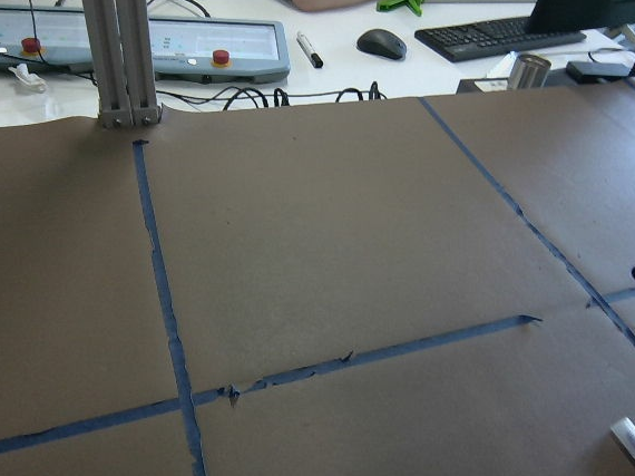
**Please report the distance between the lens and the spot at pixel column 37, row 288. I need it in cm. Just the number.**
43.9

**Which one is more in the foreground, the spot at pixel column 520, row 426 or the metal post at column 119, row 47?**
spot at pixel column 520, row 426

**Camera-to-spot at pixel column 324, row 9 range, in cm? Just the number.**
125.7

**How far into the scene is the spot at pixel column 502, row 97, counting from the camera, in cm? Just the number.**
80.0

**Quick check: how far is the spot at pixel column 324, row 9 from the metal post at column 119, row 47, in cm? Just the number.**
81.7

**Give me the depth of the spot at pixel column 133, row 184. I need it in cm. Just the number.**
55.2

**what depth is the spot at pixel column 220, row 300 at
I need it in cm. Just the number.**
45.2

